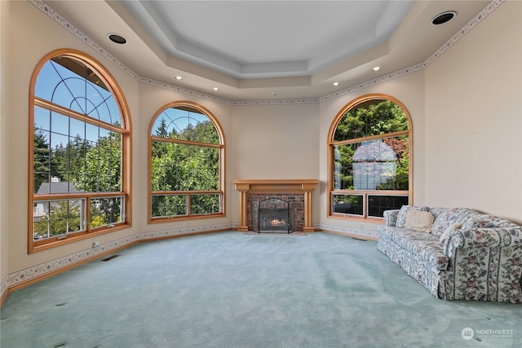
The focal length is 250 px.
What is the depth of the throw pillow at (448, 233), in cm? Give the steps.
Endpoints: (439, 241), (461, 222)
Actual span: about 34.2 cm
Span in the image = sqrt((461 - 439)^2 + (241 - 222)^2) = 29 px
Depth = focal length * actual span / span in the image = 250 * 34.2 / 29 = 294.8 cm
